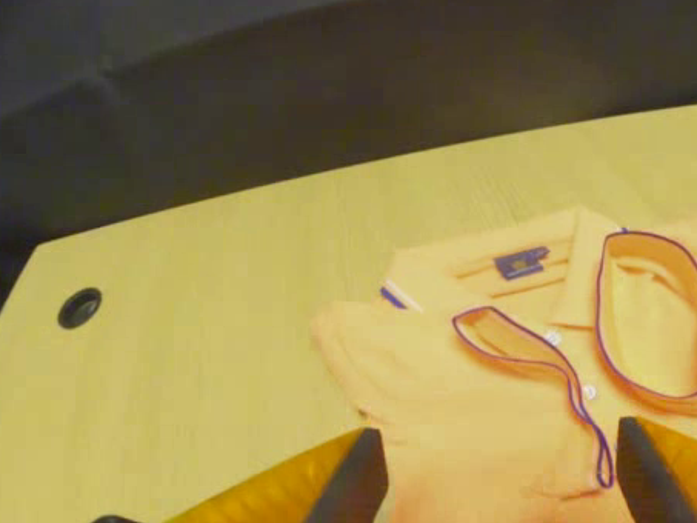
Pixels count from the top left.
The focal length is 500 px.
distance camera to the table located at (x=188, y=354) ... 369 millimetres.
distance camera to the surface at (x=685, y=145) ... 412 millimetres.
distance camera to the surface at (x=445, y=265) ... 365 millimetres.
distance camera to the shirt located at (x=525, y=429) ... 226 millimetres.
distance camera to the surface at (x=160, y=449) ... 302 millimetres.
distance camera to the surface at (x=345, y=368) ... 312 millimetres.
